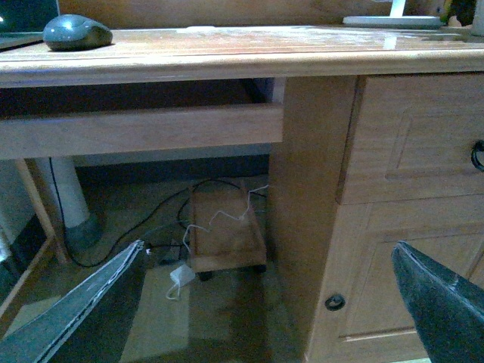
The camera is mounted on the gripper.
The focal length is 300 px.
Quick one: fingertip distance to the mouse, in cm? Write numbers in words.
forty-one centimetres
